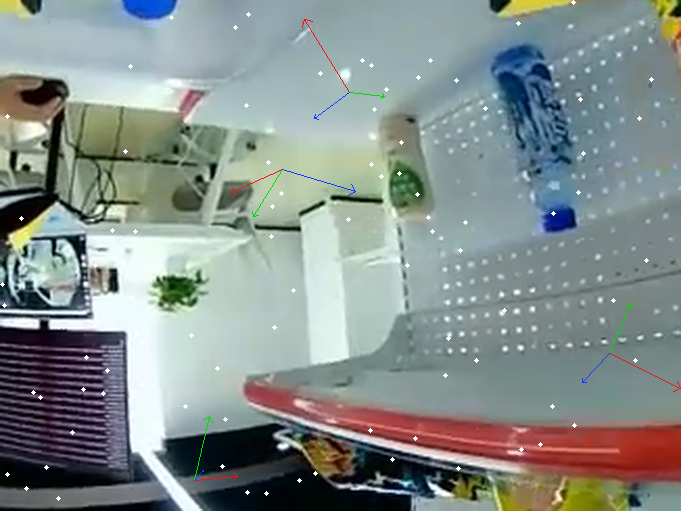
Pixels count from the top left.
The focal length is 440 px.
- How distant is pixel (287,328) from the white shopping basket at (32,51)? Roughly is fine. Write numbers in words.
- Five hundred ten centimetres
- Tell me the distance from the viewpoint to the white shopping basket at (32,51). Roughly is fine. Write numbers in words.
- Twenty-five centimetres
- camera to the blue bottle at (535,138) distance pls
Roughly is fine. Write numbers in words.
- Forty-three centimetres
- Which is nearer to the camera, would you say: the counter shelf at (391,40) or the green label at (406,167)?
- The counter shelf
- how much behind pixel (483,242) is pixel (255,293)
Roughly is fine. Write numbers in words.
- Four hundred forty-three centimetres
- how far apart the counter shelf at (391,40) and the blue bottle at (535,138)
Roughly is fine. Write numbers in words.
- Eighteen centimetres
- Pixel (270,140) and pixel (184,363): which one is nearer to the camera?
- Pixel (270,140)
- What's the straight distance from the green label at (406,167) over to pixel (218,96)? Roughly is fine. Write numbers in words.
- Twenty-seven centimetres
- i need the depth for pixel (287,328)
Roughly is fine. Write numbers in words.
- Five hundred twenty-two centimetres
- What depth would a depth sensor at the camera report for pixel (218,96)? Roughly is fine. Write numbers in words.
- Forty-eight centimetres
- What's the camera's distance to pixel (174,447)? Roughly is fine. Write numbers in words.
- Four hundred thirty-four centimetres
